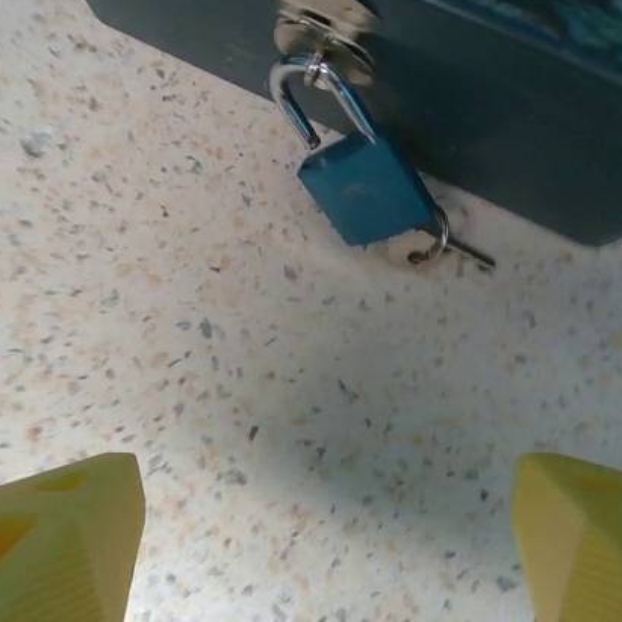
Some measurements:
the on-screen vertical direction for getting the silver hasp seen at <317, 17> to the box seen at <544, 123> is down
To line up with the key seen at <441, 251>, the gripper should sidestep right.
With the box seen at <544, 123> as the reference, the padlock seen at <362, 183> lies to the left in the picture.
Looking at the image, the silver hasp seen at <317, 17> is positioned relative to the key seen at <441, 251> in this vertical direction: up.
